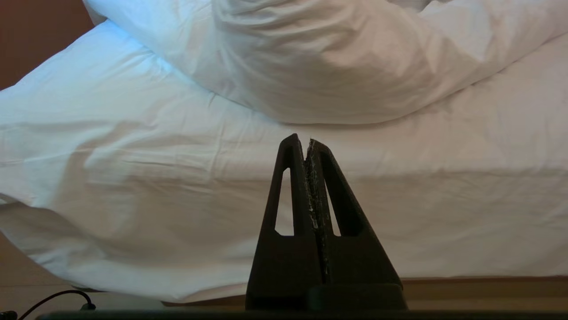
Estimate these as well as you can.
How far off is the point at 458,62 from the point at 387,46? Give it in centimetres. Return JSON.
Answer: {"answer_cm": 13.3}
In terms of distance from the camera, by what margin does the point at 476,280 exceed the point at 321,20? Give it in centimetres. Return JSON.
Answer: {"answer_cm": 23.8}
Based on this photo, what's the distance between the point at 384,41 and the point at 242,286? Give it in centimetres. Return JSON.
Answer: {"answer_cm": 40.6}
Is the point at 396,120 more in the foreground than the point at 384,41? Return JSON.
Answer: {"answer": false}
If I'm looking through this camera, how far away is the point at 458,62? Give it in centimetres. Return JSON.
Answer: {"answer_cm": 35.4}
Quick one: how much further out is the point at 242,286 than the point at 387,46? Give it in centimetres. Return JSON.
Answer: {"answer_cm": 18.3}
